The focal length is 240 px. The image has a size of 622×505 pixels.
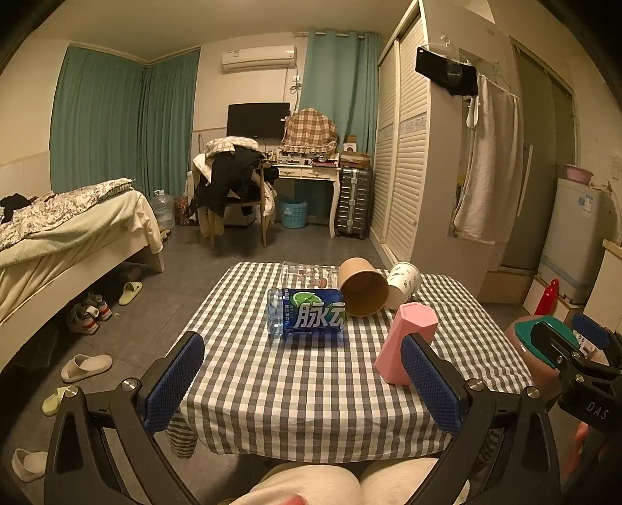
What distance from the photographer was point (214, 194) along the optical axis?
155.2cm

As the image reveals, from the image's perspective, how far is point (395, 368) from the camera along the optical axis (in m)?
0.262

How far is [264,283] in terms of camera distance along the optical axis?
1.615 ft

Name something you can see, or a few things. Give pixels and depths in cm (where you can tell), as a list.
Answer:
- cup (393, 355): 26.0 cm
- curtains (101, 124)
- bottle (306, 316): 32.6 cm
- counter (319, 381): 27.5 cm
- bed (58, 229)

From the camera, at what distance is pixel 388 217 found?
192.0 centimetres

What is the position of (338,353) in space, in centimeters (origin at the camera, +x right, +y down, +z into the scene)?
(5.0, 12.4, 32.1)

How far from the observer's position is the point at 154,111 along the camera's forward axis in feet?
7.987

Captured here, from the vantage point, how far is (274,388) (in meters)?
0.261

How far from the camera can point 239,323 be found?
373 millimetres

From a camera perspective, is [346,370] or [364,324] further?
[364,324]

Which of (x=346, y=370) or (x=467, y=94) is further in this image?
(x=467, y=94)

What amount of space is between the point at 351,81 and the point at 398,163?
52.94 inches

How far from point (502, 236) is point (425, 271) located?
606mm

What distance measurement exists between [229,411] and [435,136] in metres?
1.361

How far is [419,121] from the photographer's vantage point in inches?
46.90

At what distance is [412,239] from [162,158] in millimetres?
3304

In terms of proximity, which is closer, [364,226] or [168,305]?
[168,305]

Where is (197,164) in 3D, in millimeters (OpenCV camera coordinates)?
(-808, -783, 1594)
